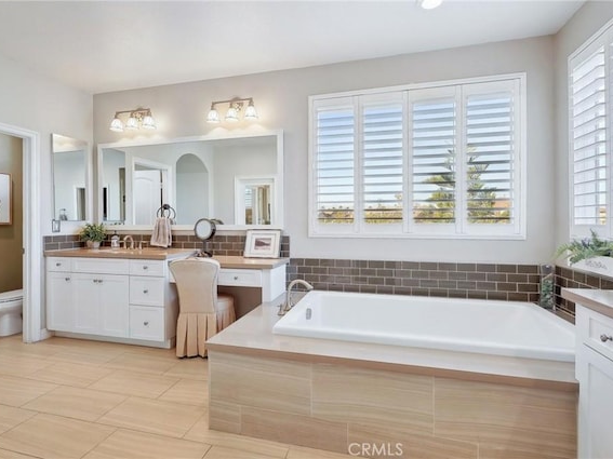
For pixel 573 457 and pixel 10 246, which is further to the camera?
pixel 10 246

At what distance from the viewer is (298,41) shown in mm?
2714

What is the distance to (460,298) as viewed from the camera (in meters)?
2.80

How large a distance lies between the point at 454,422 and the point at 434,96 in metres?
2.45

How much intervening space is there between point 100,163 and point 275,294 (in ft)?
8.54

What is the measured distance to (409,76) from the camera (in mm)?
2951

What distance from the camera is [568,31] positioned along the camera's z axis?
8.09ft

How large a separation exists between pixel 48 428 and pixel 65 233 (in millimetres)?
2247

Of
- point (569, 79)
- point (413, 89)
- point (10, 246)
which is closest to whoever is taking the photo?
point (569, 79)

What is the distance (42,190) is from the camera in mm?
3247

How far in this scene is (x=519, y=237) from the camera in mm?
2739

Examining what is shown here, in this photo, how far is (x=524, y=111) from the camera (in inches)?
107

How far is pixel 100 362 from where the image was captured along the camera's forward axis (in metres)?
2.76

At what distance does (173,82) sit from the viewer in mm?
3510

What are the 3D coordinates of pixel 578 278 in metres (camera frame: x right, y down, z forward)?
(1.83, 0.33, 2.30)

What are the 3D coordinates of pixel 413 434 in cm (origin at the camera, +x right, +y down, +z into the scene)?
(52, 99, 163)

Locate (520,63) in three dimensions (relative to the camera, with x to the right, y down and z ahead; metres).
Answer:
(1.72, -1.34, 2.73)

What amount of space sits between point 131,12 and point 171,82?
1233 millimetres

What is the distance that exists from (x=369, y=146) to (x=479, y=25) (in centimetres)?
118

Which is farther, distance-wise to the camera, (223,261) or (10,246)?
(10,246)

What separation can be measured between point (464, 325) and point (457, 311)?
4.5 inches

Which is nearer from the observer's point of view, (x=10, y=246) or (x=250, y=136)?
(x=250, y=136)

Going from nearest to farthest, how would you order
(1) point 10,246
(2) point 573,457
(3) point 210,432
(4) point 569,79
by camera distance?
(2) point 573,457
(3) point 210,432
(4) point 569,79
(1) point 10,246
